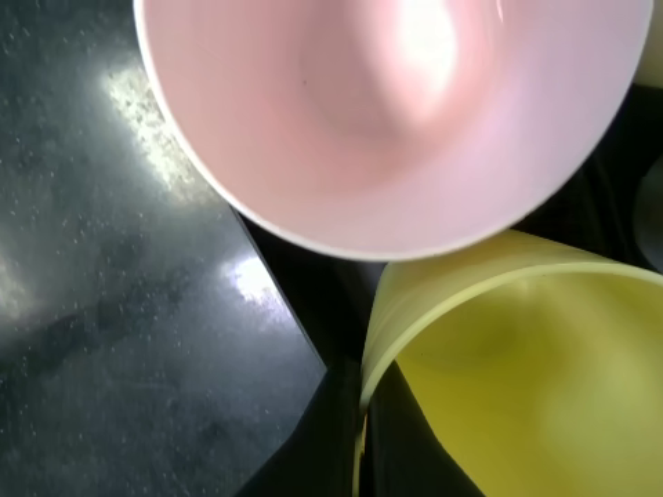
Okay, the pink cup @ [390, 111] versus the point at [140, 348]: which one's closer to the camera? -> pink cup @ [390, 111]
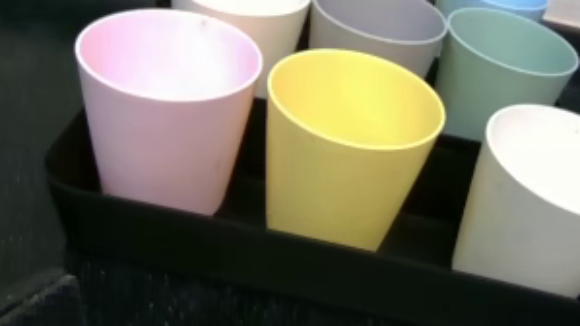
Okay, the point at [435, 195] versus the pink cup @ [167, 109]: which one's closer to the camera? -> pink cup @ [167, 109]
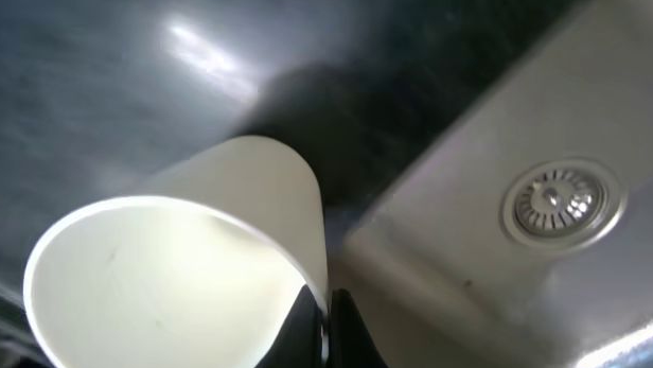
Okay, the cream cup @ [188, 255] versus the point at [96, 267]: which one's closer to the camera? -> point at [96, 267]
